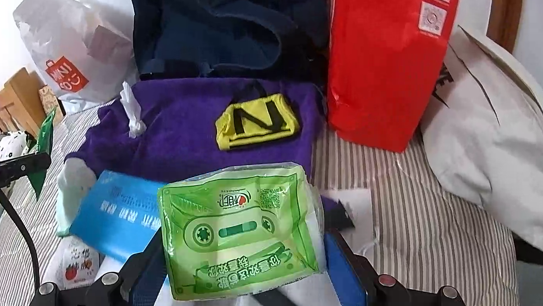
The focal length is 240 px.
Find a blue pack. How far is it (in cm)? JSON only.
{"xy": [118, 219], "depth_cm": 19.2}
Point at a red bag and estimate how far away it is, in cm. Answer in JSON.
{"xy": [395, 56], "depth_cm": 18.0}
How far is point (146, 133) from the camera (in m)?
0.341
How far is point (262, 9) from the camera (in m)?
0.286
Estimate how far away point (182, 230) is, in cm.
9.9
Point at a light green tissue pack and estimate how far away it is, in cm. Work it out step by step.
Position in the image: (240, 231)
Edge pixels: (233, 167), (252, 293)
Apparent span = √((252 − 233)² + (293 − 167)²) = 127 px
Actual span ≈ 5.8 cm
Depth = focal length × actual span / apparent span = 240 × 5.8 / 127 = 11.0 cm
